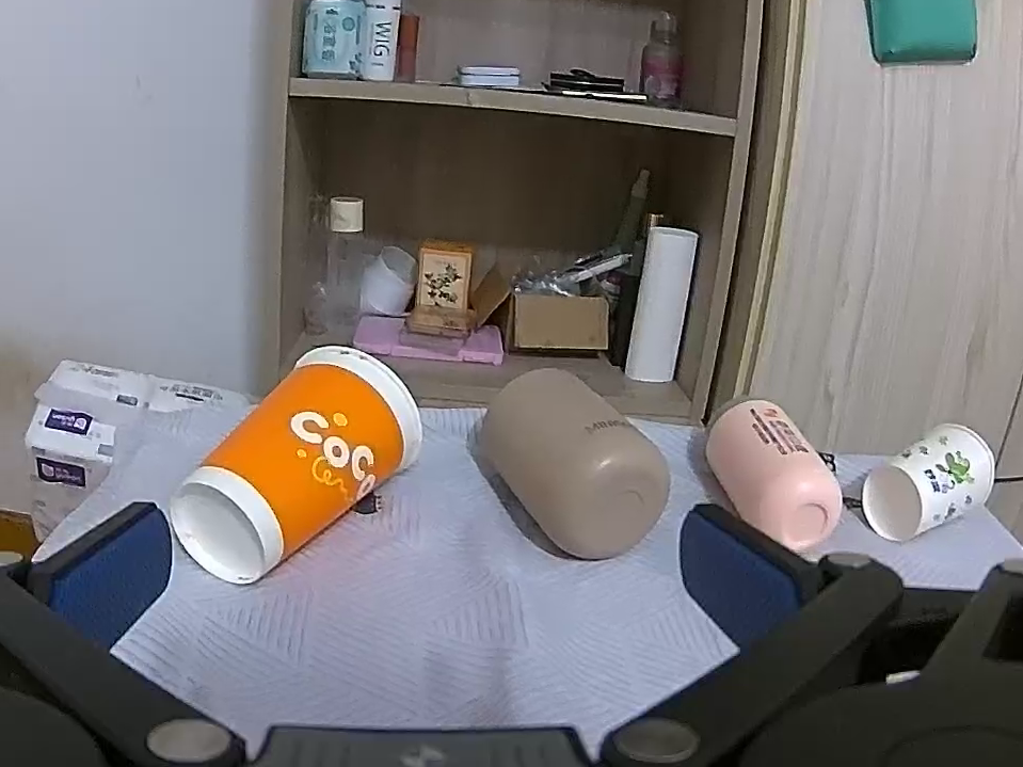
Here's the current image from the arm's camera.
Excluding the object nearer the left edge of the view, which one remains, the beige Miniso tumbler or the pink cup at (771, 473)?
the pink cup
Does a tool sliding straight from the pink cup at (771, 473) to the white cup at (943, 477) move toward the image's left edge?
no
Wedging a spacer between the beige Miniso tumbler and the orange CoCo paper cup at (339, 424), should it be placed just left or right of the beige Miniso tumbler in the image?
left
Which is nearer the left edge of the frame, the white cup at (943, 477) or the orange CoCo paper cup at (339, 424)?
the orange CoCo paper cup
